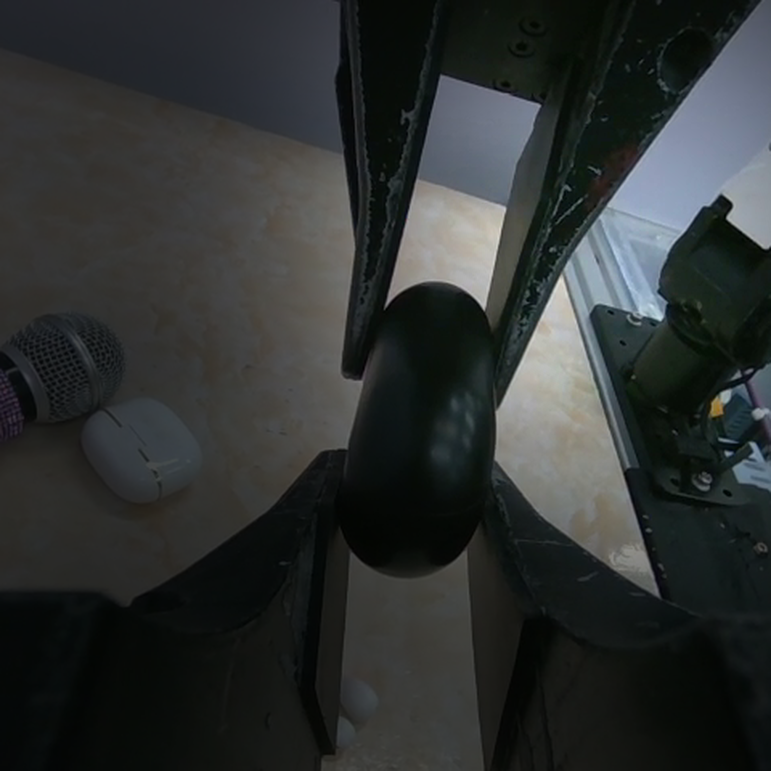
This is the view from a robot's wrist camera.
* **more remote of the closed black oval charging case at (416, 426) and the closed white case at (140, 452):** the closed white case
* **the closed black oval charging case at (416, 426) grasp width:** 2.4 cm
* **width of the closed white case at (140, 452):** 4.4 cm
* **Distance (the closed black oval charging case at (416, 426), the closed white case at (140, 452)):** 23.4 cm
